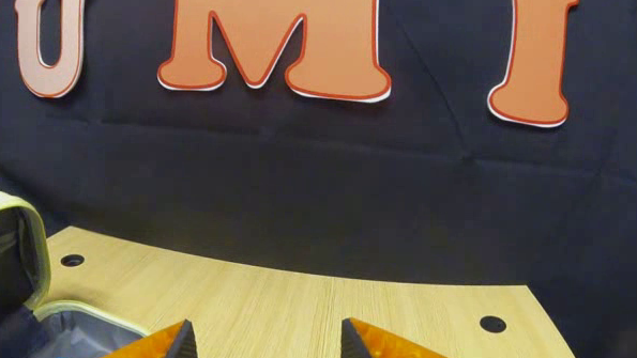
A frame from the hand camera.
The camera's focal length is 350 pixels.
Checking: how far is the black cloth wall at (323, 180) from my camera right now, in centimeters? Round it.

about 54 cm

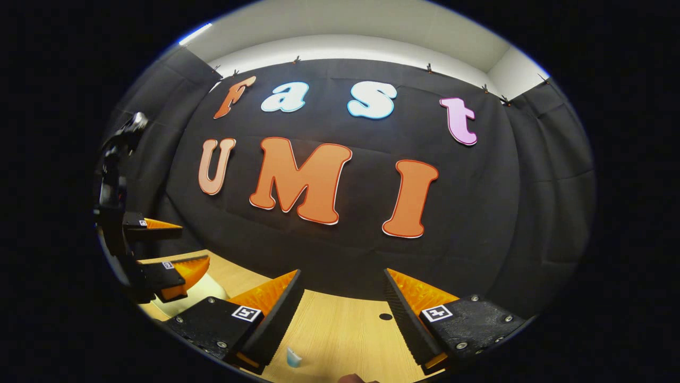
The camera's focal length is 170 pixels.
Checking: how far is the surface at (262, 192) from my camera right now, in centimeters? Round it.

about 59 cm

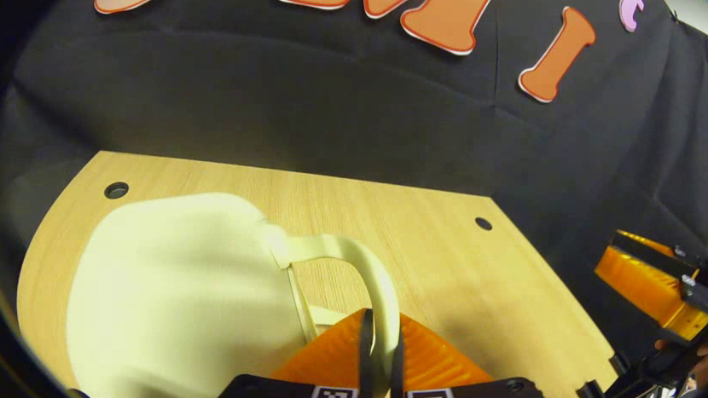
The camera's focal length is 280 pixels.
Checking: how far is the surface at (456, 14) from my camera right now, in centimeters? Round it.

about 38 cm

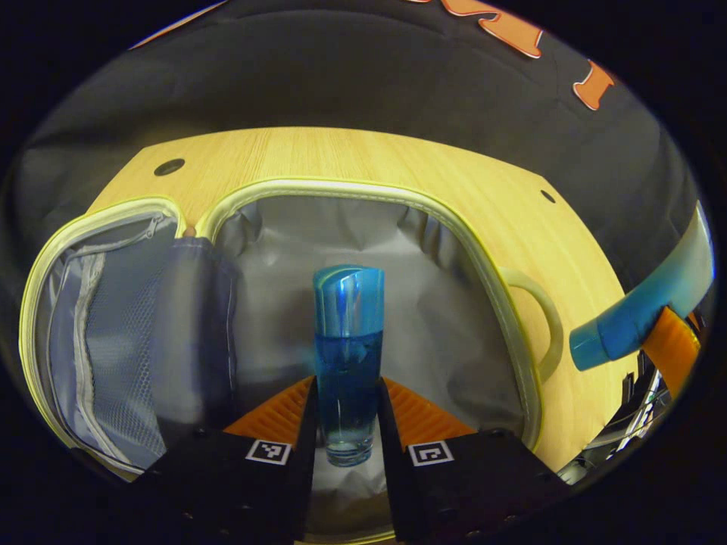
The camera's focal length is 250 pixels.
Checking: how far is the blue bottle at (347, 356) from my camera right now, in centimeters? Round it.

about 12 cm

